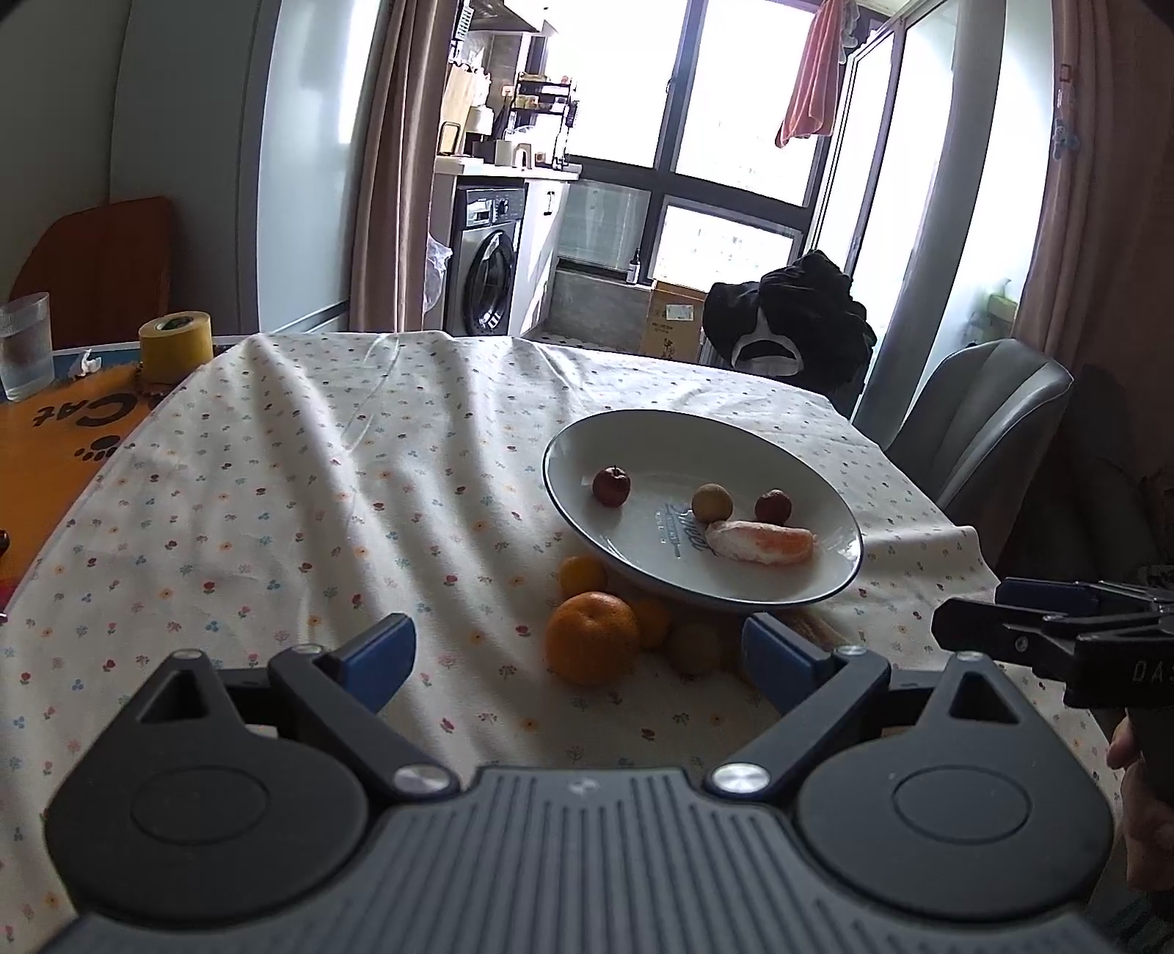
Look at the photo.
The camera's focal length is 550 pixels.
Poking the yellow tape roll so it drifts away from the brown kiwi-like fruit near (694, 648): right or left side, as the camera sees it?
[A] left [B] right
B
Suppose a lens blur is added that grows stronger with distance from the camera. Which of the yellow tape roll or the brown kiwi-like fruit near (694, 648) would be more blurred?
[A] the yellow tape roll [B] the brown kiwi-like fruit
A
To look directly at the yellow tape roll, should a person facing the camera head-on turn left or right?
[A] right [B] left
A
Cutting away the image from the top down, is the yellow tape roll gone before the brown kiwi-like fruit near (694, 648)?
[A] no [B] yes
B
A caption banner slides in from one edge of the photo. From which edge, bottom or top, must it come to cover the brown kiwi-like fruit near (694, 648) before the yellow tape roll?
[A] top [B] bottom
B
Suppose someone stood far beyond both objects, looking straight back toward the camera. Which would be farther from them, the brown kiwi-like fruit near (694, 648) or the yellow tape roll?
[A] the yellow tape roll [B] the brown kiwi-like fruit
B
